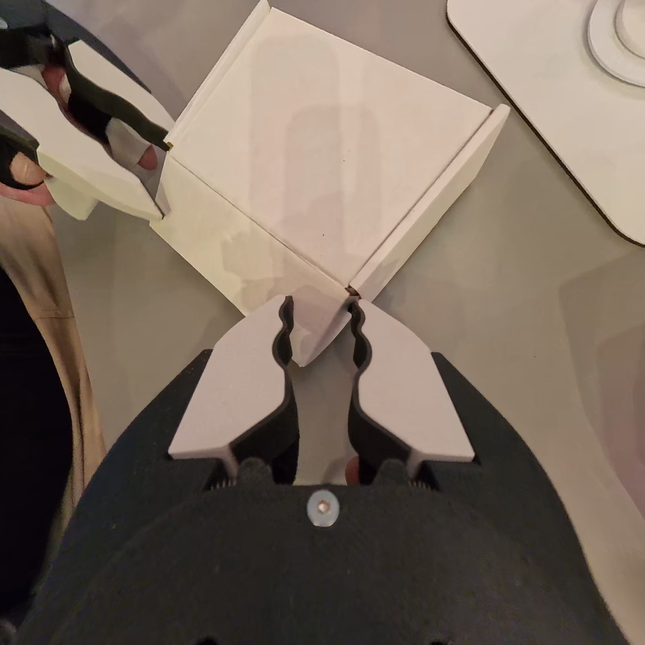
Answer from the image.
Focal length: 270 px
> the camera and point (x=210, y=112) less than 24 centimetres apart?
Yes
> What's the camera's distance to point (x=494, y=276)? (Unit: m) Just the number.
0.161
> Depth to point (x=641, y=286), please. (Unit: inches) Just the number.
5.6
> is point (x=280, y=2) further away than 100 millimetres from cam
Yes
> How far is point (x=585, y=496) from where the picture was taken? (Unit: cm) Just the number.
13.8
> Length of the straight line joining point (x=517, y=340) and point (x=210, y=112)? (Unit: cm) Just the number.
22.3
